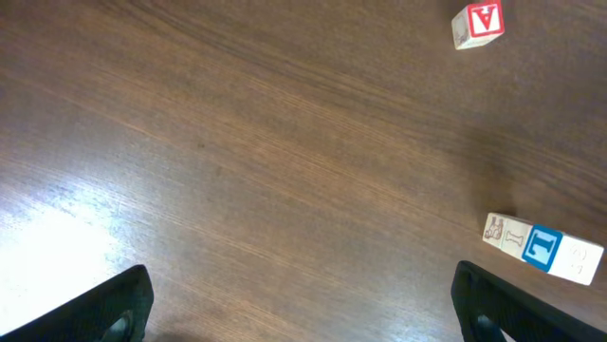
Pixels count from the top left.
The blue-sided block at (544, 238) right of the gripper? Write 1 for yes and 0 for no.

1

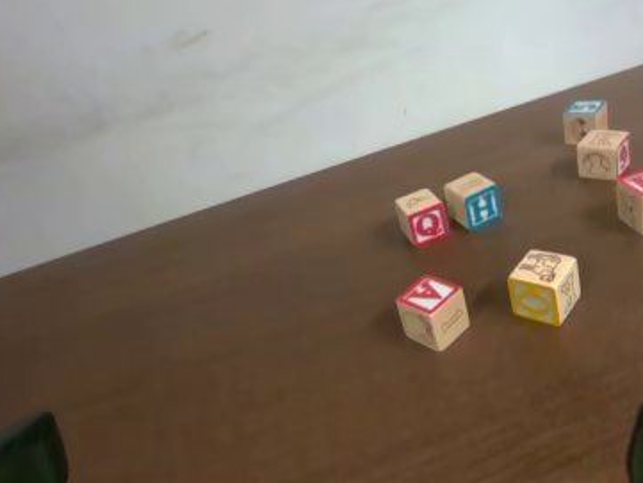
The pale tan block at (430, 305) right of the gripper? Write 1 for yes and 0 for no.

1

